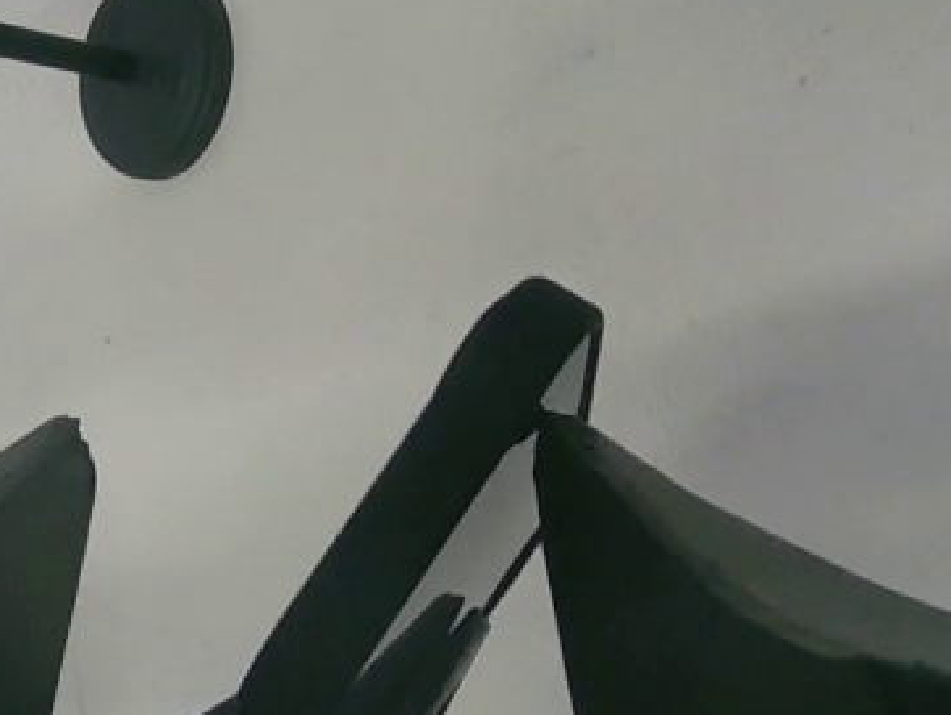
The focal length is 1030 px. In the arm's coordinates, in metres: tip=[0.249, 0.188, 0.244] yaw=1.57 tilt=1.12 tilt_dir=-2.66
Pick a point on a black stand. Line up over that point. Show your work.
Black stand: pixel (153, 72)
Where the gripper would land: (835, 391)
Offset right in the picture: about -0.314 m
Offset up in the picture: about 0.158 m
Picture right, in the arm's axes = (cos(yaw), sin(yaw)) = (cos(1.57), sin(1.57)) = (0.001, 1.000)
Picture up, in the arm's axes = (-sin(yaw), cos(yaw)) = (-1.000, 0.001)
Move = offset right * picture right + offset up * picture up = -0.314 * (0.001, 1.000) + 0.158 * (-1.000, 0.001) = (-0.158, -0.314) m
Target = tip + move = (0.249, 0.188) + (-0.158, -0.314) = (0.091, -0.126) m
Distance to move = sqrt((-0.158)^2 + (-0.314)^2) = 0.352 m
Already lined up (within 0.02 m)? 0.352 >= 0.02, so no
